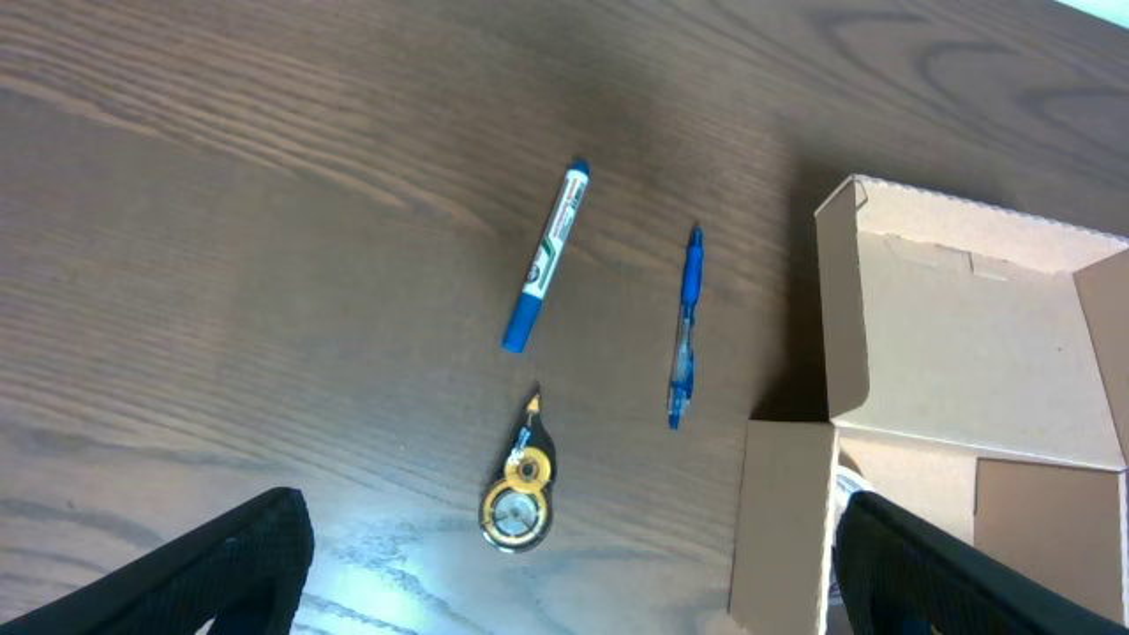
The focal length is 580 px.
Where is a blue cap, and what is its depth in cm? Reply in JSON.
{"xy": [526, 309], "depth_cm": 37.9}
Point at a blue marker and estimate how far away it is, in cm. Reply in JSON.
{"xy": [542, 267], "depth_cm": 38.3}
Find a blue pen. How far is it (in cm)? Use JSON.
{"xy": [680, 394], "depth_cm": 39.6}
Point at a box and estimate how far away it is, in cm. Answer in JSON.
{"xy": [974, 290], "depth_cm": 34.5}
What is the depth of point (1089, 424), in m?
0.331
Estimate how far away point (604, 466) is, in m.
0.384
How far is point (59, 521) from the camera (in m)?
0.329
